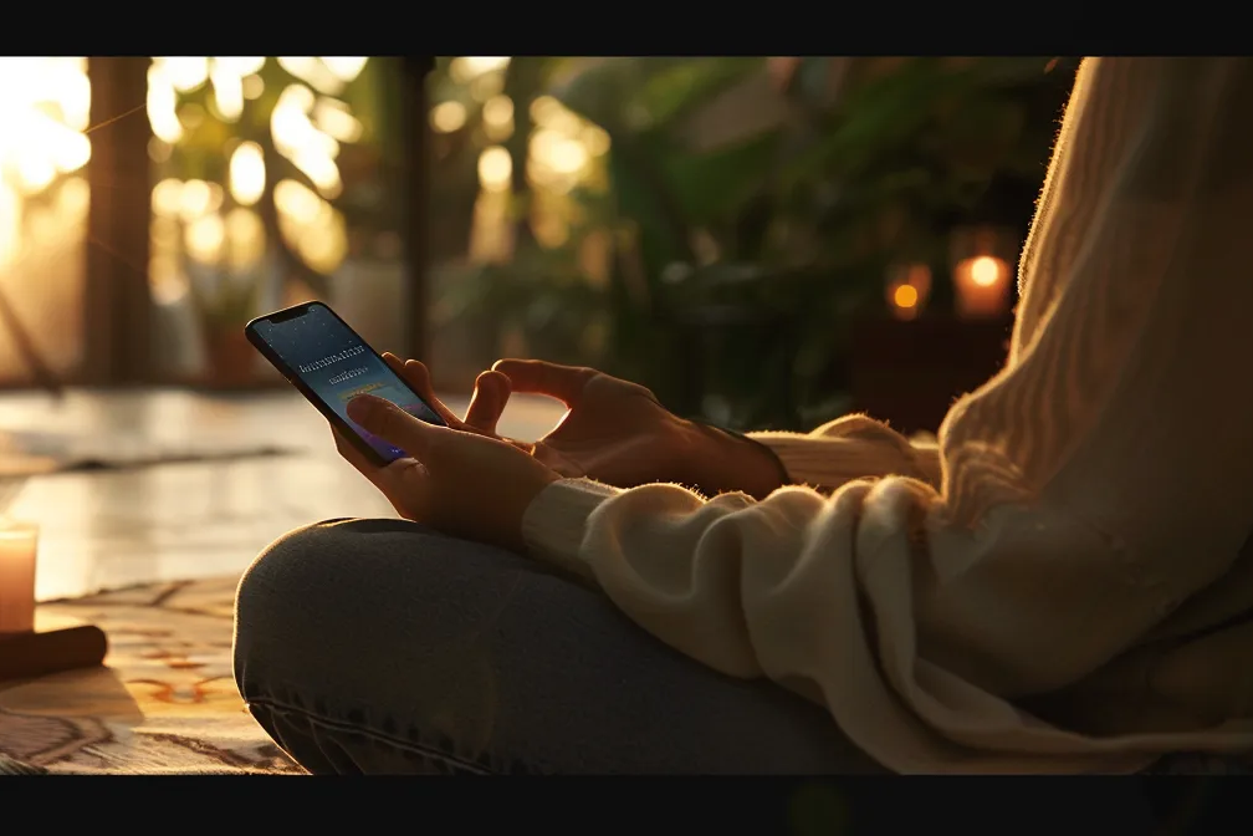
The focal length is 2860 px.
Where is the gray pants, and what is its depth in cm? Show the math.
Position in the image: (487, 667)
Endpoints: (239, 613), (884, 770)
Span in the image = √((884 − 239)² + (770 − 613)²) = 664 px
True span ≈ 30.3 cm
Distance from the camera = focal length × true span / span in the image = 2860 × 30.3 / 664 = 130.5 cm
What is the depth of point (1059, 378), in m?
1.216
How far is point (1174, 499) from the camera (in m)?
1.196
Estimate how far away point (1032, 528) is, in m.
1.208
